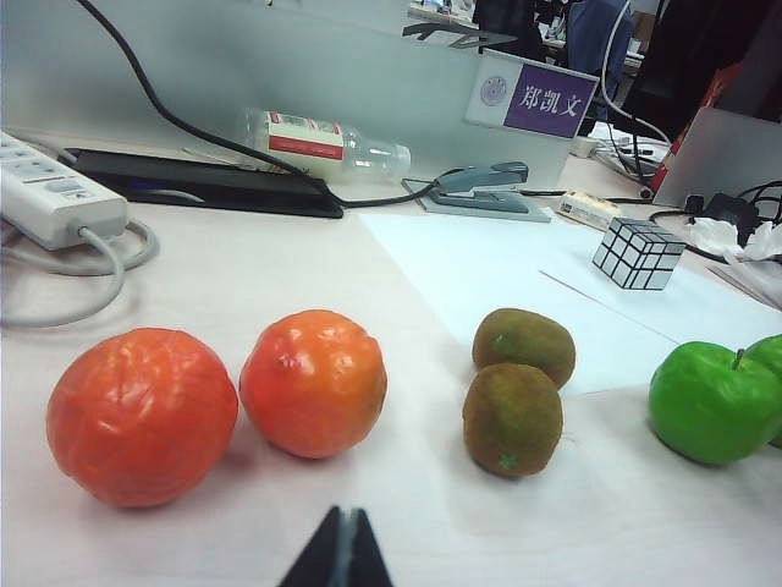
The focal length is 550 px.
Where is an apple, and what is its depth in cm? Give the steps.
Location: (714, 401)
Endpoints: (714, 344), (714, 465)
Span in the image = 465 - 344 = 121 px
Actual span ≈ 8.1 cm
Distance from the camera = focal length * actual span / span in the image = 550 * 8.1 / 121 = 36.8 cm
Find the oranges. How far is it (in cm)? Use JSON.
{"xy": [143, 415], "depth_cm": 22.3}
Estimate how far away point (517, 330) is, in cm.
37.9
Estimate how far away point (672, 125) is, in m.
1.026
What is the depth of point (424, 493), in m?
0.302
